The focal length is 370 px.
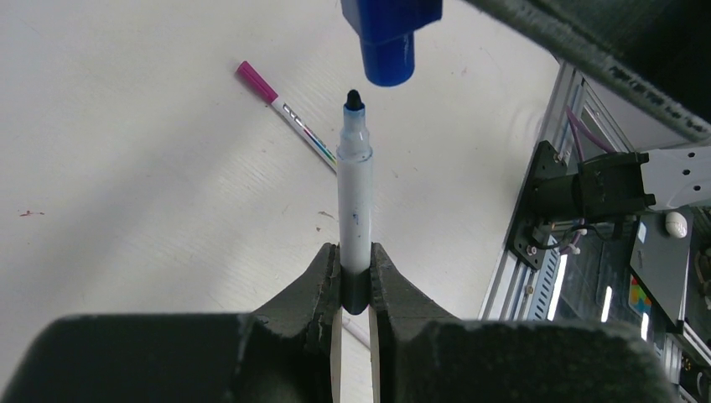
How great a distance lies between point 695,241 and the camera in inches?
32.02

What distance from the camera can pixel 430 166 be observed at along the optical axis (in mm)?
425

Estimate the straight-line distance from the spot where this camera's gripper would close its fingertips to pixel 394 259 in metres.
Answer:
0.237

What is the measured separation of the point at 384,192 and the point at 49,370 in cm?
35.9

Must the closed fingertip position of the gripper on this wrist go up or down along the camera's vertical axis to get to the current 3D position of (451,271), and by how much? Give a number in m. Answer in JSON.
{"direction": "down", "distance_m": 0.059}

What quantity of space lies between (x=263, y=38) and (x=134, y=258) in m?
0.219

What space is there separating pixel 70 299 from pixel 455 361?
0.948 feet

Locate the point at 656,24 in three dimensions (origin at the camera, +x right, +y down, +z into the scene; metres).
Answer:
(0.041, -0.025, 0.050)

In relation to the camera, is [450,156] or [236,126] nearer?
[236,126]

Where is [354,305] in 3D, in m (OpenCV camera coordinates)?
(-0.002, 0.033, 0.121)

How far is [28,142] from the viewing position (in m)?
0.236

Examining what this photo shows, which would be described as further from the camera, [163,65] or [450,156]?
[450,156]

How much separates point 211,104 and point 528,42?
0.514 m

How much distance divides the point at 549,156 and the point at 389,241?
328 mm

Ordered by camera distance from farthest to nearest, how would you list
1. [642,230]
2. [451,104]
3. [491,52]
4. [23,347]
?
[642,230]
[491,52]
[451,104]
[23,347]

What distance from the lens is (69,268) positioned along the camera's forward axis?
0.781 feet

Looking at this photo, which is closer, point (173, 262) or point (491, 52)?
point (173, 262)

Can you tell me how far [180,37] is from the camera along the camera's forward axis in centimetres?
29.6

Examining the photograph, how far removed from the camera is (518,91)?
545 millimetres

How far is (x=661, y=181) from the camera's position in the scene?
0.384 meters

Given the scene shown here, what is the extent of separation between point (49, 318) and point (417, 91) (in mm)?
394

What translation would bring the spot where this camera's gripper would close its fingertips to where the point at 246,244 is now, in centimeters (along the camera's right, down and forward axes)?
(-9.3, 1.4, 15.2)

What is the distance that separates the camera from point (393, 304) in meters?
0.085

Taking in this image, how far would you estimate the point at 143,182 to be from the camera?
268 millimetres

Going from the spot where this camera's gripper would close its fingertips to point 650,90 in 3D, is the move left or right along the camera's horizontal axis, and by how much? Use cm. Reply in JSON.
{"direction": "right", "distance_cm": 4.7}

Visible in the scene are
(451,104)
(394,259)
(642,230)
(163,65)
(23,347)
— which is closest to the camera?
(23,347)

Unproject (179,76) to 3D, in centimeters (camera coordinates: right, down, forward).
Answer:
(-14.6, -10.3, 29.2)
